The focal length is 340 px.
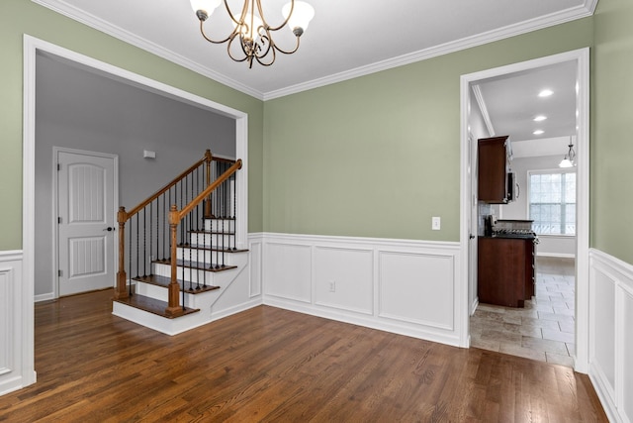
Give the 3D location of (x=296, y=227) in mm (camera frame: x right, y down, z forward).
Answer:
(-244, 191, 4074)

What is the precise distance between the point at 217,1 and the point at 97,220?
4294 millimetres

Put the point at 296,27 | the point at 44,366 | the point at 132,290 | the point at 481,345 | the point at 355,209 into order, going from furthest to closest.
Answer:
the point at 132,290 > the point at 355,209 > the point at 481,345 > the point at 44,366 > the point at 296,27

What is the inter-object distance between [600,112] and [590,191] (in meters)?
0.56

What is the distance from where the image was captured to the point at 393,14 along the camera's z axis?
8.45 ft

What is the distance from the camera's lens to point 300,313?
12.8 ft

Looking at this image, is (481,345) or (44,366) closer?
(44,366)

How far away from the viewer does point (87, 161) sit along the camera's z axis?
4820 mm

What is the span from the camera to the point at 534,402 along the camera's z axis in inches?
83.7

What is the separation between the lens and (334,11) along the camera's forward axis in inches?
99.5

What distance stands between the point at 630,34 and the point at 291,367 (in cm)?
288

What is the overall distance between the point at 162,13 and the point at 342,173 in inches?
84.7

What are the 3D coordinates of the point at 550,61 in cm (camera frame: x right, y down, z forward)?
(182, -116, 263)

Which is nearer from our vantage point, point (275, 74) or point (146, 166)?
point (275, 74)

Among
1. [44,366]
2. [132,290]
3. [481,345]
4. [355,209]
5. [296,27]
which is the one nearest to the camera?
[296,27]

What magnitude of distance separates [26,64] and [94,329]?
2.40m

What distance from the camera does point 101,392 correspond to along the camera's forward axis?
220 cm

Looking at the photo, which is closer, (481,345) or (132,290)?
(481,345)

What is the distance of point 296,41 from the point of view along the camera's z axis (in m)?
2.97

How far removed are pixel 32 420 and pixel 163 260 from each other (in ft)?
8.09

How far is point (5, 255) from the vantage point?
2182 millimetres

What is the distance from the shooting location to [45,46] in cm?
239

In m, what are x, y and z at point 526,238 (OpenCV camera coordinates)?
(2.62, 0.33, 4.21)
